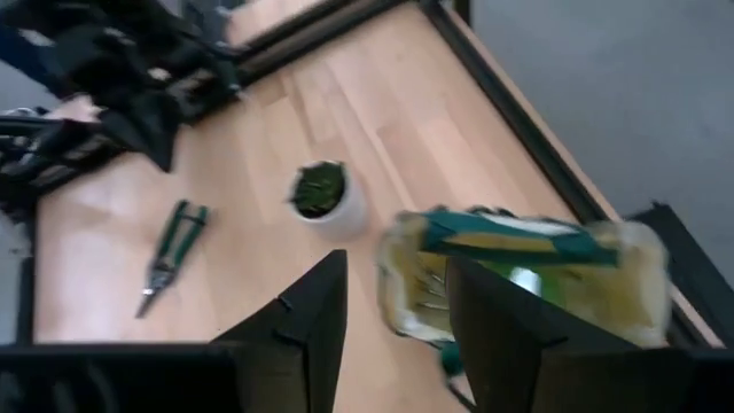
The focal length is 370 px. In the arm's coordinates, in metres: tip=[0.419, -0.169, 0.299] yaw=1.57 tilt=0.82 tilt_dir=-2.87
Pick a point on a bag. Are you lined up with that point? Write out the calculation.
Bag: at (592, 265)
Where the gripper would land if lowered straight down: (457, 342)
Gap right in the image ≈ 0.094 m
Gap up in the image ≈ 0.034 m
Image right, in the arm's axes = (cos(yaw), sin(yaw)) = (cos(1.57), sin(1.57)) = (0.001, 1.000)
Image up, in the arm's axes = (-sin(yaw), cos(yaw)) = (-1.000, 0.001)
Move = gap right * image right + gap up * image up = 0.094 * (0.001, 1.000) + 0.034 * (-1.000, 0.001) = (-0.034, 0.094) m
New position = tip + move = (0.419, -0.169) + (-0.034, 0.094) = (0.385, -0.075) m
Length of the move = sqrt((-0.034)^2 + 0.094^2) = 0.100 m
Lined up (within 0.02 m)? 0.100 >= 0.02, so no
